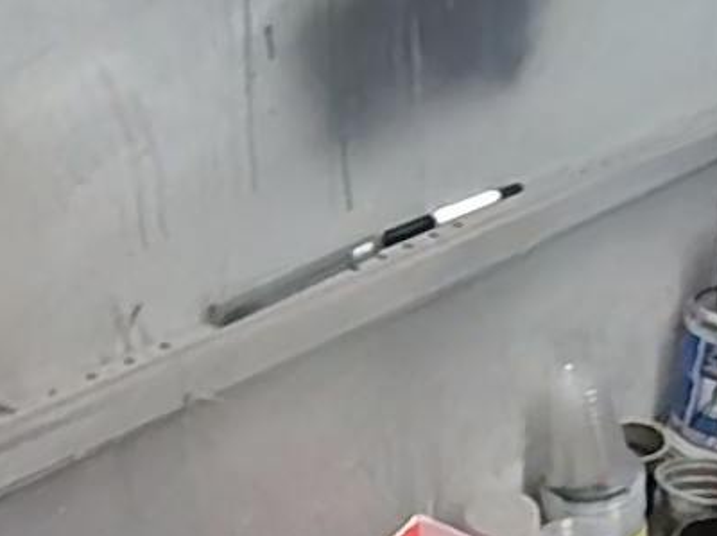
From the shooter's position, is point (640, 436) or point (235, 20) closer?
point (235, 20)

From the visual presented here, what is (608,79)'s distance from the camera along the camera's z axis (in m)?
1.389

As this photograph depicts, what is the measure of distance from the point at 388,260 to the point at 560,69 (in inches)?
29.85

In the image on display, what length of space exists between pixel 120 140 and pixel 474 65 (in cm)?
29.8

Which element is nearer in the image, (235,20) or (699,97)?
(235,20)

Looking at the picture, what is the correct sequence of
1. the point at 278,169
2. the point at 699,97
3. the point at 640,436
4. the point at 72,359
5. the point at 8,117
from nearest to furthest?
the point at 8,117
the point at 72,359
the point at 278,169
the point at 640,436
the point at 699,97

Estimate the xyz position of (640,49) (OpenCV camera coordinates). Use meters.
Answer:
(0.337, -0.260, 1.295)

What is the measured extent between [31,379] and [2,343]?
0.030m

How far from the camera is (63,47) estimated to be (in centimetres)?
58.7

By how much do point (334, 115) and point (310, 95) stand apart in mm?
30

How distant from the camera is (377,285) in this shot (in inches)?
29.48

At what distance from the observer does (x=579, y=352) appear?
986mm

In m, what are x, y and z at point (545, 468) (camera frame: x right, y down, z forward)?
(0.174, 0.186, 0.984)

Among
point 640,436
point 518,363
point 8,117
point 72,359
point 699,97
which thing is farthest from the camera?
point 699,97

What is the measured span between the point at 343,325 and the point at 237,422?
98 mm

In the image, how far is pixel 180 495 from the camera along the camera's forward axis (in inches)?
28.76

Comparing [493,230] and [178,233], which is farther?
[493,230]

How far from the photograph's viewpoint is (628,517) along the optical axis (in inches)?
38.26

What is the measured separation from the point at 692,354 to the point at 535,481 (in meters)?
0.210

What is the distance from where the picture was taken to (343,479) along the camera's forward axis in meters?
0.831

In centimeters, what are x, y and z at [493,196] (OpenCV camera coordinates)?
(10.6, -5.5, 84.5)

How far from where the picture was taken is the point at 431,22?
0.772m

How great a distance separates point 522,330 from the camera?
3.070 feet
